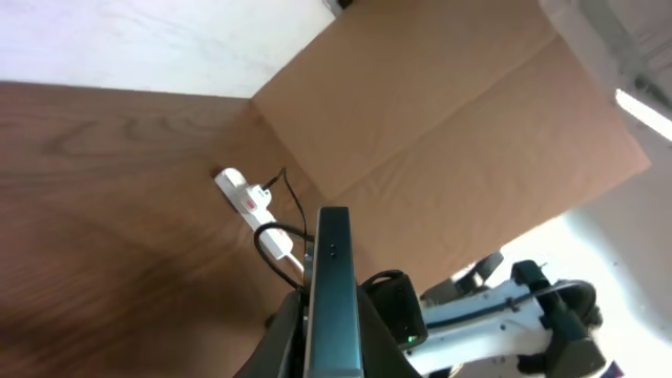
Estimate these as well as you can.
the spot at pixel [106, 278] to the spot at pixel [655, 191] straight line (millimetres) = 3944
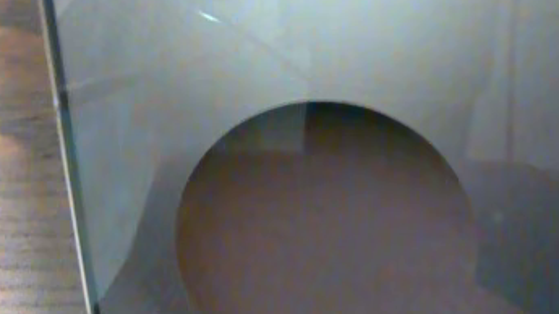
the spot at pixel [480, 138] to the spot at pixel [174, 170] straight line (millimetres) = 48
